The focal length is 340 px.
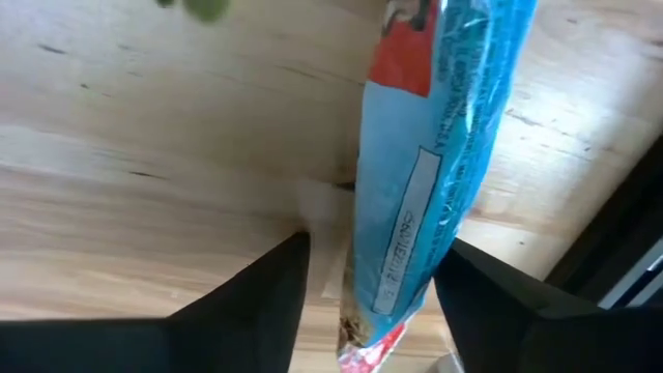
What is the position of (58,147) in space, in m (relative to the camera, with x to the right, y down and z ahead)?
(-0.067, -0.010, 0.080)

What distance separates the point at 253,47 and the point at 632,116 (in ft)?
0.351

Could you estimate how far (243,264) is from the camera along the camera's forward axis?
0.346 ft

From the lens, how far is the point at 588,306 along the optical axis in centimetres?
6.0

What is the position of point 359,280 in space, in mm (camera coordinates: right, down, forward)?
(6, 23, 83)

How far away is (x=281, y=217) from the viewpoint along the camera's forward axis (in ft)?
0.323

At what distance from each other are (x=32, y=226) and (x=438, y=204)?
10.5cm

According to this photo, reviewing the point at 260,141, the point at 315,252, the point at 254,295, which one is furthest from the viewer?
the point at 315,252

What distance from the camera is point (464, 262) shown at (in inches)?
3.19

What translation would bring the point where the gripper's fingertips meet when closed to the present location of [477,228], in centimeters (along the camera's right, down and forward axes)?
(3.6, -0.5, 0.1)

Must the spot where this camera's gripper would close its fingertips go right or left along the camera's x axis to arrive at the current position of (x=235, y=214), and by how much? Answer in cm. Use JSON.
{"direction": "left", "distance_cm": 3.9}

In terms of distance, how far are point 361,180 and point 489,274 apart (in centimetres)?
3.5

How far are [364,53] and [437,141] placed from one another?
31 millimetres

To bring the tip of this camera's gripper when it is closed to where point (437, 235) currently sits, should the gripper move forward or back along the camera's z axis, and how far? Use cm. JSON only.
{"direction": "back", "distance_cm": 3.7}

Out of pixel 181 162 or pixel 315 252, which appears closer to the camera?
pixel 181 162

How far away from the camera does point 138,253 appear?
3.87 inches

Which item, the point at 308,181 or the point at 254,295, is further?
the point at 308,181

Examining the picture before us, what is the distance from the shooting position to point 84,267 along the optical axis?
0.098 m

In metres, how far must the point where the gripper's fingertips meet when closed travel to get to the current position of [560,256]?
0.074

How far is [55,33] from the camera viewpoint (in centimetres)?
6.8

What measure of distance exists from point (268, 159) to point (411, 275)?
0.046 metres

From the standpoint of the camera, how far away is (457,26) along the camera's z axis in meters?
0.052

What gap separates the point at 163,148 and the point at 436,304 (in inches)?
4.21

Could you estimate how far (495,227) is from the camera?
0.111 metres

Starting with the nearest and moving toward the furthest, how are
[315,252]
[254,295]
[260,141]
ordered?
[254,295]
[260,141]
[315,252]

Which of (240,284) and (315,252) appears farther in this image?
(315,252)

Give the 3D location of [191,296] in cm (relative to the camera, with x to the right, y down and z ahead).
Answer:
(-4.8, 3.6, 10.9)
